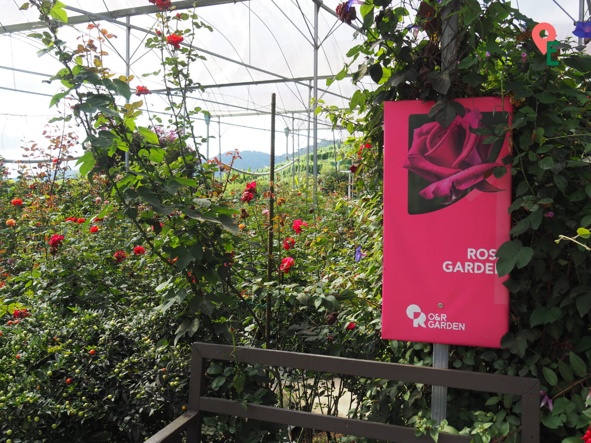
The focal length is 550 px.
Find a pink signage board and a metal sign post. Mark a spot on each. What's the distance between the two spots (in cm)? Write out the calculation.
Pink signage board: at (443, 225), depth ≈ 226.7 cm
Metal sign post: at (440, 390), depth ≈ 229.7 cm
Gap across the image ≈ 68.9 cm
Depth gap = 229.7 − 226.7 = 3.0 cm
Distance = √(gap across the image² + depth gap²) = √(68.9² + 3.0²) = 69.0 cm
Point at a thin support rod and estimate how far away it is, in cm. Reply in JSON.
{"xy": [270, 234], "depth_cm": 302.6}
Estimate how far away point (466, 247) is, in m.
2.24
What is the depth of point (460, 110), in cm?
220.1
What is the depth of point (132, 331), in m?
2.97
